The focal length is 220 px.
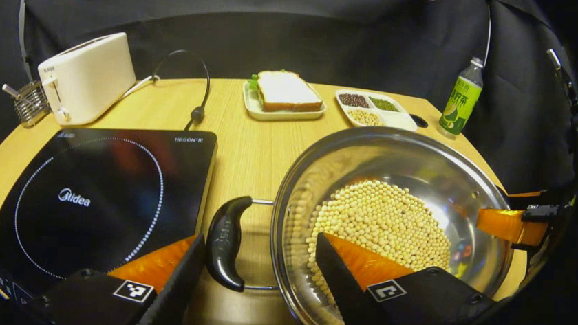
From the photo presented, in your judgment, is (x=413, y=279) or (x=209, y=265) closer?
(x=413, y=279)

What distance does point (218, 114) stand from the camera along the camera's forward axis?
0.340 metres

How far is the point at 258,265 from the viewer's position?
17.1 cm

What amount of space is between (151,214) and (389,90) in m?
0.717

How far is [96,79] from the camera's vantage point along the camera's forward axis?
0.825 feet

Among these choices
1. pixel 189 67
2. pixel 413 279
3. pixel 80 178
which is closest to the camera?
pixel 413 279

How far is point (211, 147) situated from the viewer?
21.5 centimetres

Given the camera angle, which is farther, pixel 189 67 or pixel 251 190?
pixel 189 67

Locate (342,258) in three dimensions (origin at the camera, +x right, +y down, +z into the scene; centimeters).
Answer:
(3.2, 6.4, 11.6)

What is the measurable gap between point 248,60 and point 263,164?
1.283ft

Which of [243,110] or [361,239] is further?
[243,110]

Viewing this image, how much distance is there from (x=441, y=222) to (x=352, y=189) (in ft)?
0.410

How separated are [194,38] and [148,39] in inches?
5.08

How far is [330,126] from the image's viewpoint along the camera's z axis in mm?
348

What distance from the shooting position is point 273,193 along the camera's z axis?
237mm

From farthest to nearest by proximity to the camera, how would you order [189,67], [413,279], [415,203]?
[189,67]
[415,203]
[413,279]

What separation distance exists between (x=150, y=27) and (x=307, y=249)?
2.055 ft

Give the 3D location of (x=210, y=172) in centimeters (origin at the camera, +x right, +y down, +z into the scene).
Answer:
(-7.4, 1.2, 20.0)

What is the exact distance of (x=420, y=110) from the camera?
446 mm

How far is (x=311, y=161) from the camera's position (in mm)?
180

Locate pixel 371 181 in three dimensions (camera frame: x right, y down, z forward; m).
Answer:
(0.095, 0.025, 0.240)

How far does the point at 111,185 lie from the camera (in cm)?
15.3

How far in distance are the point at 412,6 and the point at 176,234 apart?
0.777 metres
